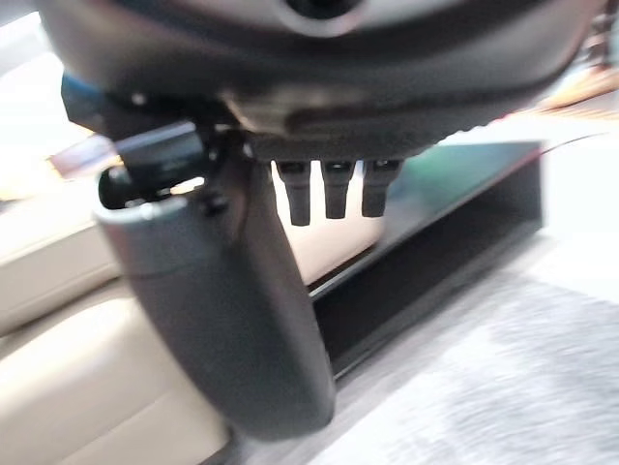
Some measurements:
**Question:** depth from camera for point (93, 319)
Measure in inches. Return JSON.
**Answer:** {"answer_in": 15.3}

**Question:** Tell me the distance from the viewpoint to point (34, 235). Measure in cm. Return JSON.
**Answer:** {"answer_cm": 37.2}

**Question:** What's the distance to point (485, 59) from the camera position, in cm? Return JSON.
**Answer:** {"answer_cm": 4.6}

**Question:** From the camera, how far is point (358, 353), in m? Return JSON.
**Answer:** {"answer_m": 0.548}

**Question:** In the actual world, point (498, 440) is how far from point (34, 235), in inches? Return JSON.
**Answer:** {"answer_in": 25.2}

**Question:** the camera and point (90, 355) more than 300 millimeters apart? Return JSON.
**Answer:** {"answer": true}

